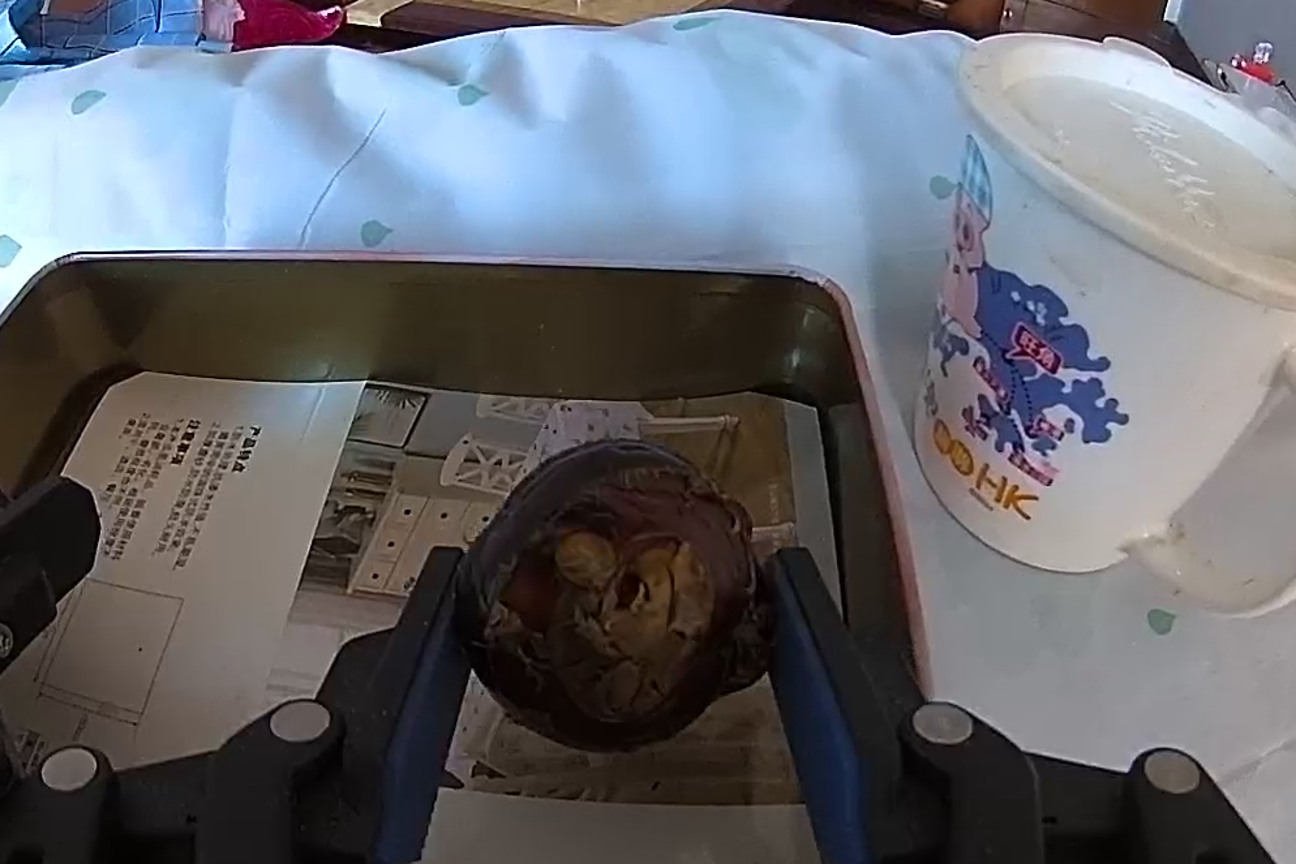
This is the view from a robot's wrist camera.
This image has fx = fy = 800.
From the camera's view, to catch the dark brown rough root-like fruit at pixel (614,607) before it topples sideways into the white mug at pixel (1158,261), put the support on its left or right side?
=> right
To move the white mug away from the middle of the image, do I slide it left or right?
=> right
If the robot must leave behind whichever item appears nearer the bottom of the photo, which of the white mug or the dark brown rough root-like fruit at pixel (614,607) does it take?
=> the white mug
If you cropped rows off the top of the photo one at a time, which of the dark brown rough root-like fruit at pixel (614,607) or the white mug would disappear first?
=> the white mug
